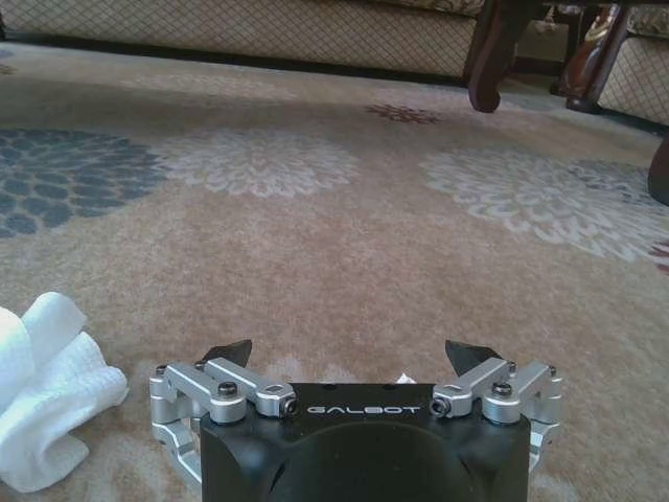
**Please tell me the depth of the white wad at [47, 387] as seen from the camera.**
21.6 cm

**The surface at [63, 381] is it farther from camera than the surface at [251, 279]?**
no

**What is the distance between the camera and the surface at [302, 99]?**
111.8 cm

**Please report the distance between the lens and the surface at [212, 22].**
140.5 cm

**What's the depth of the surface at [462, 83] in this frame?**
169.0 cm

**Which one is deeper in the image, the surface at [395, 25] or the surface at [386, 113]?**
the surface at [395, 25]

